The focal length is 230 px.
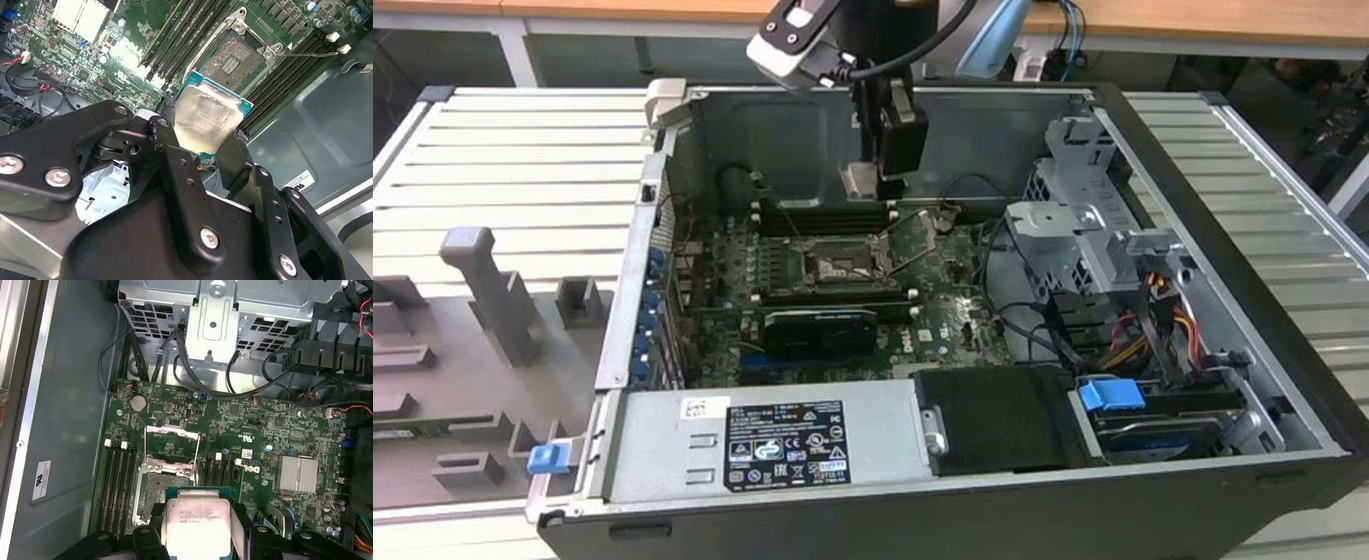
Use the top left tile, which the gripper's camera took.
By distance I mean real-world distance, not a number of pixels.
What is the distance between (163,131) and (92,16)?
19.0 cm

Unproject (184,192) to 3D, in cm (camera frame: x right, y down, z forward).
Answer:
(0.0, 1.7, 7.3)

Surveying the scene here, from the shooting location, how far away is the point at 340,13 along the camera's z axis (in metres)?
0.231

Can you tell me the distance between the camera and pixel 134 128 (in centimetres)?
10.9

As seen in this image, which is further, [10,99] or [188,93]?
[10,99]

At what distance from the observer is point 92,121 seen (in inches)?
3.46

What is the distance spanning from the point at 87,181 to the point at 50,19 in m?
0.185

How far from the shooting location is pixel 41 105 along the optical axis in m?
0.286

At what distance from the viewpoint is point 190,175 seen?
3.24 inches

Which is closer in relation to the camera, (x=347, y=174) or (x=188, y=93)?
(x=188, y=93)

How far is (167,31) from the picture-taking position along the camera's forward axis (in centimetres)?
24.2

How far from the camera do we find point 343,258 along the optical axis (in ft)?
0.275

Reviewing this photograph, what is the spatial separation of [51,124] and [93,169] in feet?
0.087

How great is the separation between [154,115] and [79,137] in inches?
1.90

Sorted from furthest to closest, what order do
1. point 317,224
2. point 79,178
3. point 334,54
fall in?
1. point 334,54
2. point 317,224
3. point 79,178

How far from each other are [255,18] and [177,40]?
0.273ft

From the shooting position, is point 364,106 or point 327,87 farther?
point 327,87

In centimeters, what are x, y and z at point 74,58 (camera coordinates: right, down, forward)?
(-12.6, -9.2, 26.3)

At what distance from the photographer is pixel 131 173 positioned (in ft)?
0.355

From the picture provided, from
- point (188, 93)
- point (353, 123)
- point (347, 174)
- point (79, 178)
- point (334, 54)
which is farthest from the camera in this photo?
point (334, 54)

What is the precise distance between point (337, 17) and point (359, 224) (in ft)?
0.854

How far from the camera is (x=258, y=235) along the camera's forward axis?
0.079 meters

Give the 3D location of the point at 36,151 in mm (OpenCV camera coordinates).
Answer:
(-41, 3, 64)
